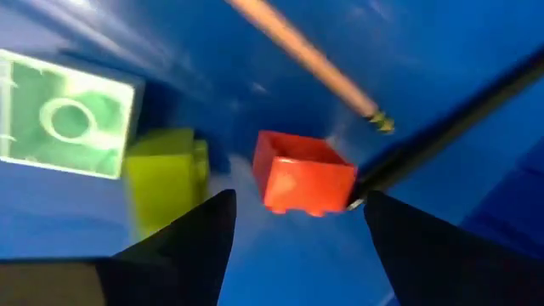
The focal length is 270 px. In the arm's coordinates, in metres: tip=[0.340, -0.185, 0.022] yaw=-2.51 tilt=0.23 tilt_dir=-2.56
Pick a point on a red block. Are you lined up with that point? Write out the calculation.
Red block: pixel (304, 177)
Where the gripper would land: (303, 200)
Error right in the image ≈ -0.003 m
Error up in the image ≈ 0.015 m
Image right, in the arm's axes = (cos(yaw), sin(yaw)) = (cos(-2.51), sin(-2.51)) = (-0.807, -0.590)
Image up, in the arm's axes = (-sin(yaw), cos(yaw)) = (0.590, -0.807)
Move = error right × image right + error up × image up = -0.003 × (-0.807, -0.590) + 0.015 × (0.590, -0.807) = (0.011, -0.010) m
Target = tip + move = (0.340, -0.185) + (0.011, -0.010) = (0.351, -0.195) m
Distance to move = √(0.011² + (-0.010)²) = 0.015 m
Lined up (within 0.02 m)? 0.015 < 0.02, so yes
